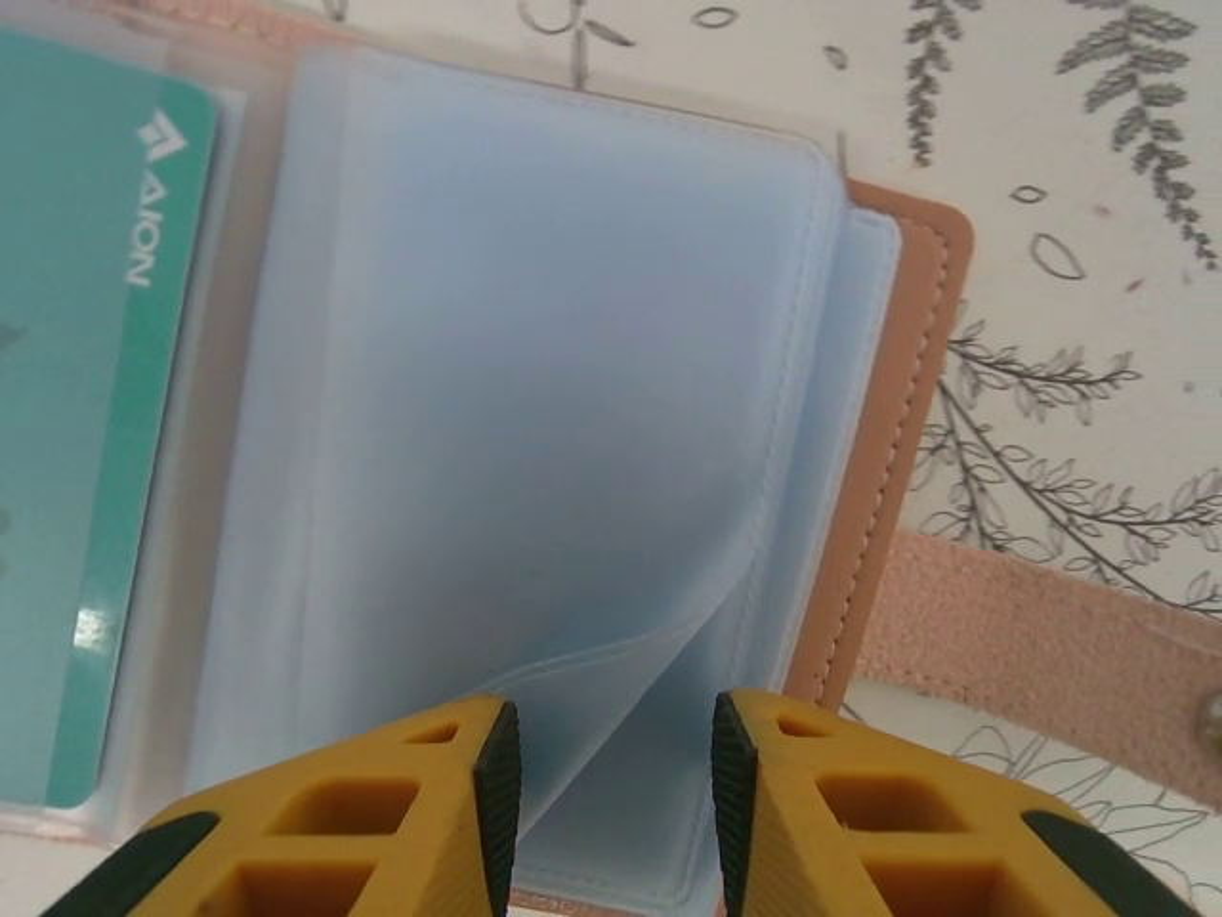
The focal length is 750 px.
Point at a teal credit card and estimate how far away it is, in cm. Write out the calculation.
Pixel: (104, 138)
Endpoints: (107, 60), (107, 713)
Size in pixels = 713 − 60 = 653 px
True size ≈ 7.6 cm
Distance = focal length × true size ÷ size in pixels = 750 × 7.6 ÷ 653 = 8.7 cm
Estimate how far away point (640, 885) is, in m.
0.106
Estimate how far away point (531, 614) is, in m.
0.097
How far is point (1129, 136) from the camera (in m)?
0.098
